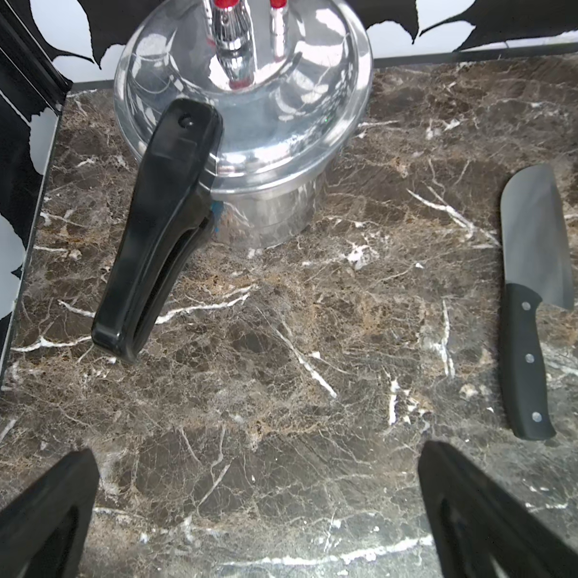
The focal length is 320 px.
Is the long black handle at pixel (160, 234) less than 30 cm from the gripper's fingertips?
Yep.
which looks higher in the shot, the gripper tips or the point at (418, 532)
The gripper tips.
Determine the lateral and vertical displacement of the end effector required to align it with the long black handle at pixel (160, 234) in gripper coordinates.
5.8 cm left, then 2.1 cm up.
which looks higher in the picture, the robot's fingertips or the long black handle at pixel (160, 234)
The long black handle at pixel (160, 234).
